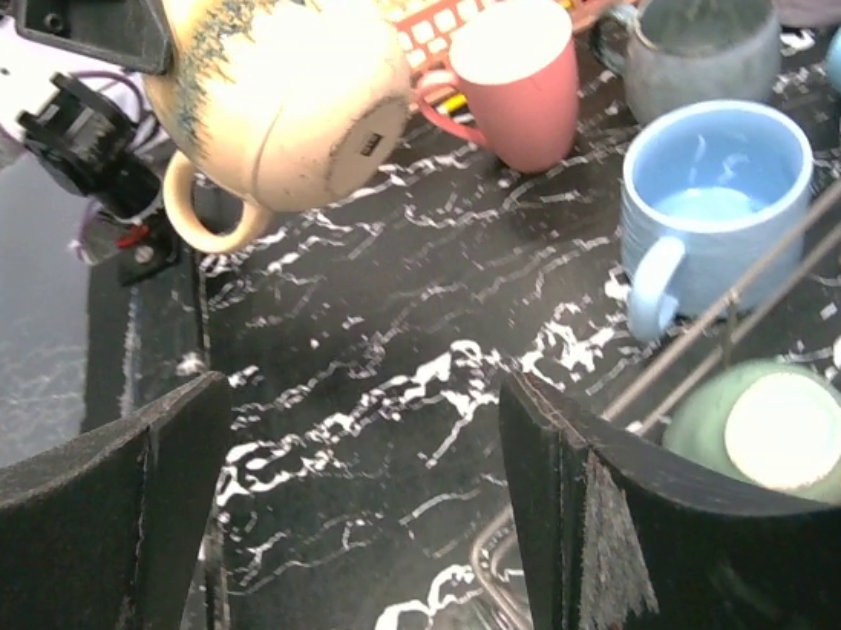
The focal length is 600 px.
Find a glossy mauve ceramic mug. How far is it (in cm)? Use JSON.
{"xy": [510, 57], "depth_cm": 40.0}
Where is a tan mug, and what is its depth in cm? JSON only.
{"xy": [282, 98], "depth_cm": 21.3}
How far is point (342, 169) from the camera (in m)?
0.242
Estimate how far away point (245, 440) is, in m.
0.449
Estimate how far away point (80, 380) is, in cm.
55.1
